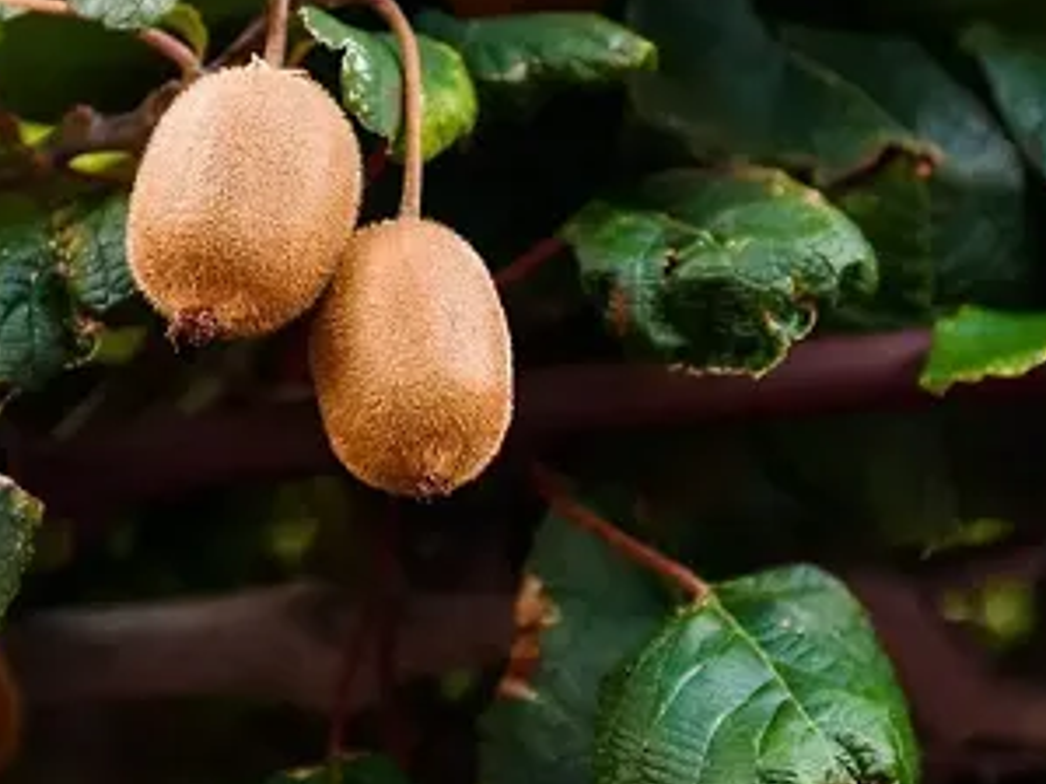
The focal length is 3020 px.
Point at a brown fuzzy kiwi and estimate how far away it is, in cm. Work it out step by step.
Position in the image: (243, 204)
Edge pixels: (190, 344), (295, 71)
Apparent size = √((295 - 190)² + (344 - 71)²) = 292 px
Real size ≈ 5.8 cm
Depth = focal length · real size / apparent size = 3020 · 5.8 / 292 = 60.0 cm
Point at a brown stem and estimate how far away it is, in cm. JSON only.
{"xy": [571, 411], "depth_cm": 75.5}
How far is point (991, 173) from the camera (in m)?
0.776
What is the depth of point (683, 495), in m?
0.793
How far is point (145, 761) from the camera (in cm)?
89.2
